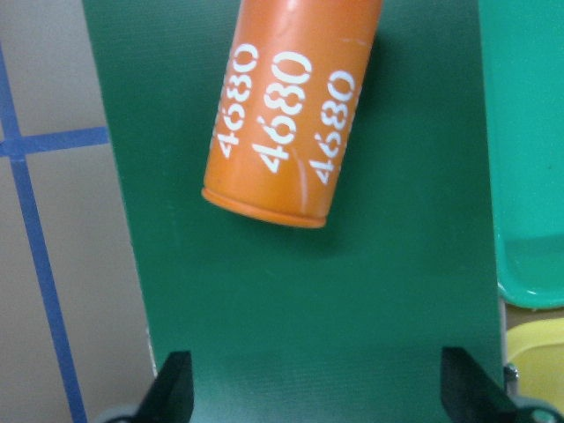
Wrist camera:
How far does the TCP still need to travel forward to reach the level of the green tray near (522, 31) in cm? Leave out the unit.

7.3

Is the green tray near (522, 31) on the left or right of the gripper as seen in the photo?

right

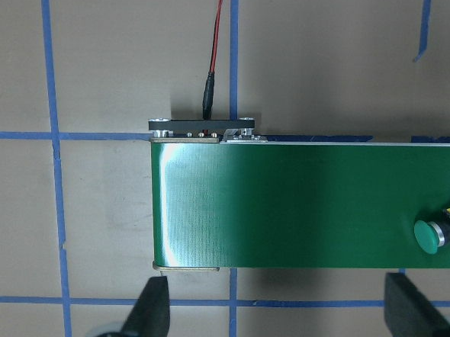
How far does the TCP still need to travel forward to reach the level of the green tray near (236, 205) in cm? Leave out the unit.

25.0

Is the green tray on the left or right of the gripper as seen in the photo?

left

